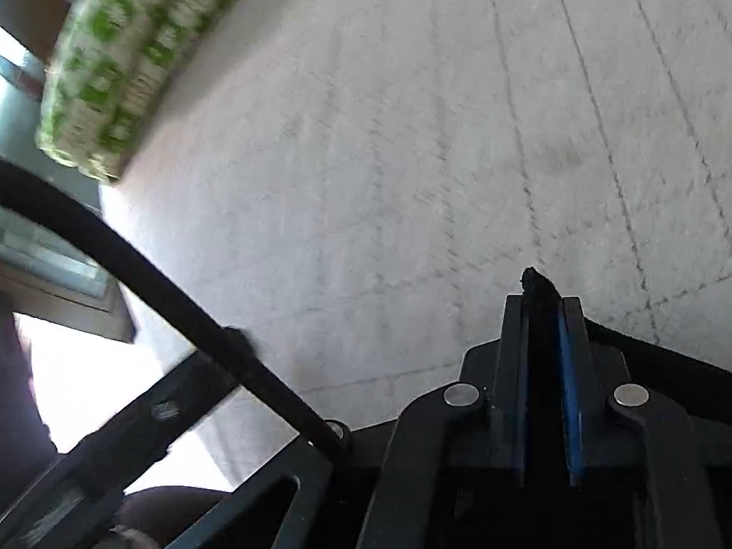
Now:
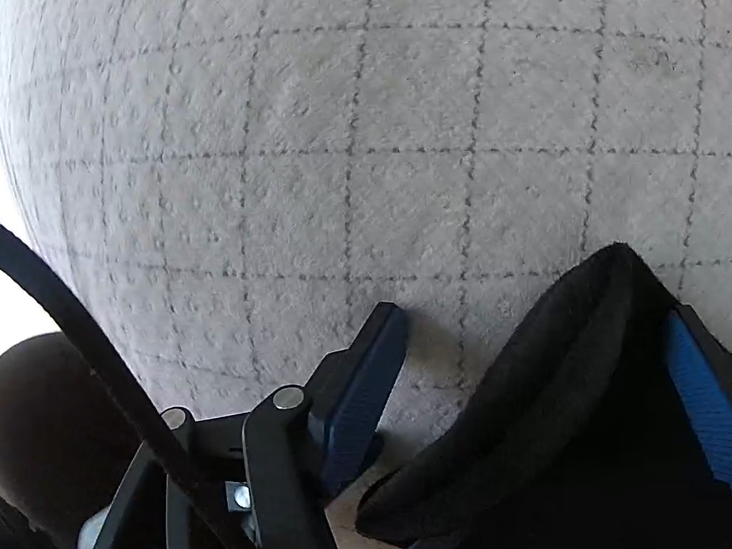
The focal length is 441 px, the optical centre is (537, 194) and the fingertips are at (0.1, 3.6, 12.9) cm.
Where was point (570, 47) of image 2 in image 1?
[504, 178]
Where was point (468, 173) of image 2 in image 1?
[455, 286]
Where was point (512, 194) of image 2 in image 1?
[487, 291]
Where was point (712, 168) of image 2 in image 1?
[645, 218]
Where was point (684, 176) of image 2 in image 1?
[621, 234]
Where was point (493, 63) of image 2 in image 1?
[456, 208]
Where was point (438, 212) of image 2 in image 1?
[441, 318]
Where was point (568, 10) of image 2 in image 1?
[495, 155]
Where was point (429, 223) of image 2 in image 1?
[436, 327]
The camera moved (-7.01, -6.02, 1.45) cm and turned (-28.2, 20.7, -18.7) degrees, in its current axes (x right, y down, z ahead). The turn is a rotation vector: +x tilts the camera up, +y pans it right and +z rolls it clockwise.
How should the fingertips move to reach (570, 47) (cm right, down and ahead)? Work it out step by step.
Same point in image 1: (504, 178)
Lens distortion: small
Without the rotation = (504, 178) rotated by (28.2, -20.7, 18.7) degrees = (362, -122)
Parallax in x = 362 − 570 = -208 px
Pixels from centre = 362 − 537 = -175 px
Depth = (focal length × move right − pixels from centre × move ahead) / parallax = (441 × (-7.01) − (-175) × 1.45) / (-208) = (-3091.41 − (-253.75)) / (-208) = -2837.66 / (-208) = 13.6 cm
Right of the camera ≈ 1.1 cm
Down from the camera ≈ -4.7 cm
From the fingertips = (right, down, depth) − fingertips = (1.1, -4.7, 13.6) − (0.1, 3.6, 12.9) = (1.0, -8.3, 0.7) cm
Between the fingers? no
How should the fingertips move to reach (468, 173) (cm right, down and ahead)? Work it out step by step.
Same point in image 1: (455, 286)
Lens distortion: small
Without the rotation = (455, 286) rotated by (28.2, -20.7, 18.7) degrees = (270, -7)
Parallax in x = 270 − 468 = -198 px
Pixels from centre = 270 − 537 = -267 px
Depth = (focal length × move right − pixels from centre × move ahead) / parallax = (441 × (-7.01) − (-267) × 1.45) / (-198) = (-3091.41 − (-387.15)) / (-198) = -2704.26 / (-198) = 13.7 cm
Right of the camera = (x − centre x) × depth / focal length = (468 − 537) × 13.7 / 441 = -2.1 cm
Down from the camera = (y − centre y) × depth / focal length = (173 − 194) × 13.7 / 441 = -0.7 cm
From the fingertips = (right, down, depth) − fingertips = (-2.1, -0.7, 13.7) − (0.1, 3.6, 12.9) = (-2.2, -4.3, 0.8) cm
Between the fingers? no
